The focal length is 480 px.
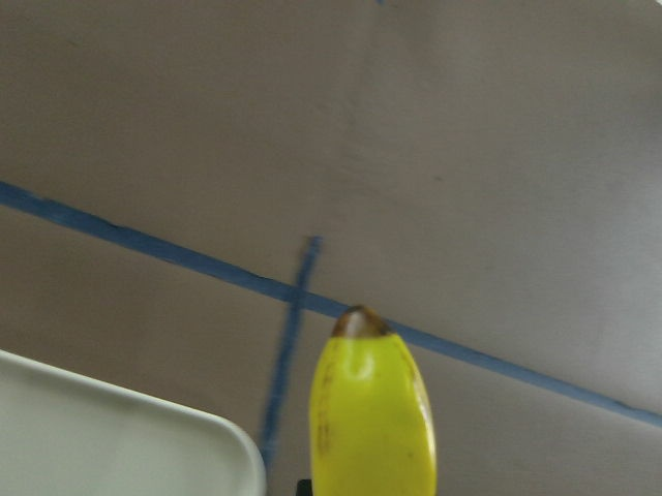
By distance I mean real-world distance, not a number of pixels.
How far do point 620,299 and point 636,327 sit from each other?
1.04 inches

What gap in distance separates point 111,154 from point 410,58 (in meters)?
0.191

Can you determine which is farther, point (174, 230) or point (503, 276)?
point (503, 276)

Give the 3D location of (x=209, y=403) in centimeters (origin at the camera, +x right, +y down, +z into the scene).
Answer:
(-6.0, 7.5, 23.5)

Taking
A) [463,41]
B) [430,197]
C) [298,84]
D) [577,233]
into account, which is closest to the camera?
[298,84]

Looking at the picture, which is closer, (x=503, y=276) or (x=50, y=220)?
(x=50, y=220)

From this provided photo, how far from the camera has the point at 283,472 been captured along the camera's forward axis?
24.5cm

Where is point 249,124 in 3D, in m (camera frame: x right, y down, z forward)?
(-0.045, -0.069, 0.263)

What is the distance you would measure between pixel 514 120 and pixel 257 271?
0.215 m

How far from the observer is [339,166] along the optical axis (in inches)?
11.06

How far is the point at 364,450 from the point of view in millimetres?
133

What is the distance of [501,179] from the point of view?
0.329 m

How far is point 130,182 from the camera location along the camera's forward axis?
9.28 inches

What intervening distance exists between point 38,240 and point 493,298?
260mm

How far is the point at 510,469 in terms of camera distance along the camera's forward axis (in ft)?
0.997

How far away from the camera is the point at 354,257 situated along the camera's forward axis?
0.278 metres

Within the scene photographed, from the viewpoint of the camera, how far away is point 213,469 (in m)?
0.232

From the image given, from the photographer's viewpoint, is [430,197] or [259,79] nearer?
[259,79]

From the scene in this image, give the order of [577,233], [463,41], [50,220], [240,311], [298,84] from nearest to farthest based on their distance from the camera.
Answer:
1. [50,220]
2. [240,311]
3. [298,84]
4. [463,41]
5. [577,233]

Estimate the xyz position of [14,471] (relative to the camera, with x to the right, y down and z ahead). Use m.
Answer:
(-0.134, 0.094, 0.202)

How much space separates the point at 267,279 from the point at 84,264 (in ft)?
0.288

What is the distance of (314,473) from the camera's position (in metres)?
0.141

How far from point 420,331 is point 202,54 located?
199 millimetres
